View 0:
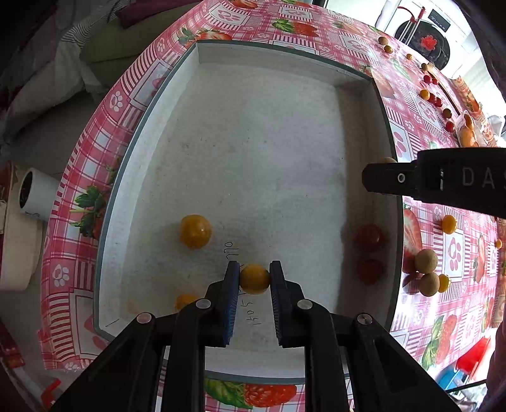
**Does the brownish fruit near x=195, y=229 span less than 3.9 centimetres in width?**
Yep.

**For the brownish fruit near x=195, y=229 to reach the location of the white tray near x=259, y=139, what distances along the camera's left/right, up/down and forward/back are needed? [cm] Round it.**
right 4, up 7, forward 4

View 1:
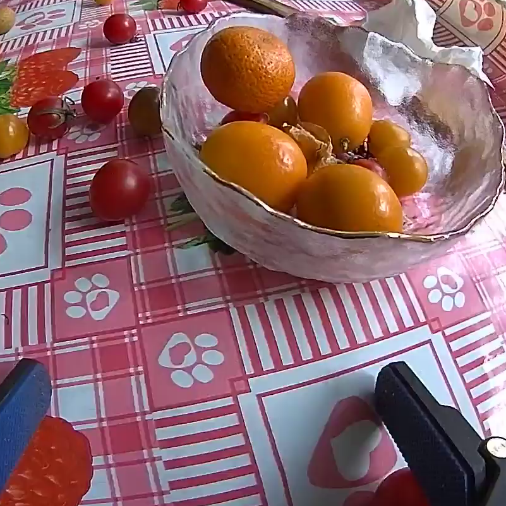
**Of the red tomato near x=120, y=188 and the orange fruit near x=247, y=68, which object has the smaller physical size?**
red tomato

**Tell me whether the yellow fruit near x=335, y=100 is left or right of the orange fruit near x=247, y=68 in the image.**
right

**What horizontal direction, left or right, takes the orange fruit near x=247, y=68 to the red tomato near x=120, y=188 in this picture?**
left

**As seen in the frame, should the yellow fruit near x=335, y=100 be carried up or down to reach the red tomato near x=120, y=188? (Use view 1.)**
down

